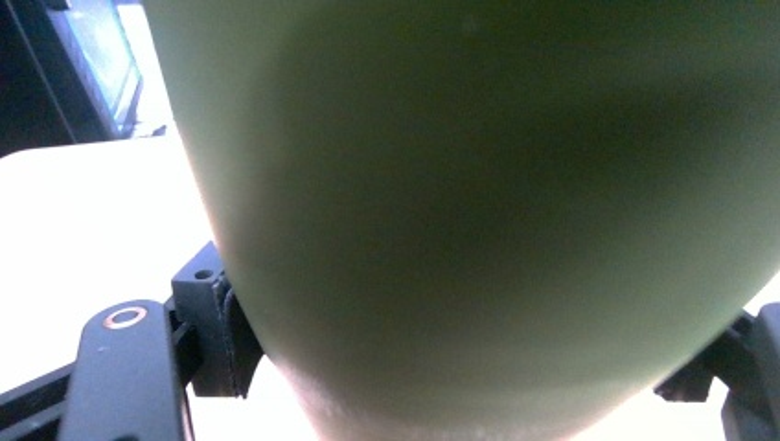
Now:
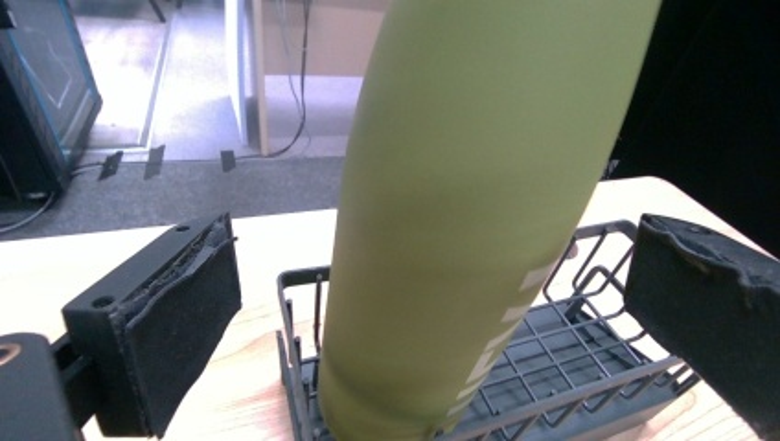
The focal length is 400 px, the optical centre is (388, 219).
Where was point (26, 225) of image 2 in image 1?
hidden
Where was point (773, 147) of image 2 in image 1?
out of view
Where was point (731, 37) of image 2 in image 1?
out of view
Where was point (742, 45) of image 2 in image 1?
out of view
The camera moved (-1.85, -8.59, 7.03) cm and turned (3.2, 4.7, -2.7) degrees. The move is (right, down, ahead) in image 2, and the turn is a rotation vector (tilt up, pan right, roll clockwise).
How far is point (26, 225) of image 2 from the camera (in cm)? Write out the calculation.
In image 1: hidden, so can't triangulate
Depth by eye ≈ 111.9 cm
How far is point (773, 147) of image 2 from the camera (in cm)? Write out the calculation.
In image 1: out of view, so can't triangulate
Depth by eye ≈ 90.3 cm
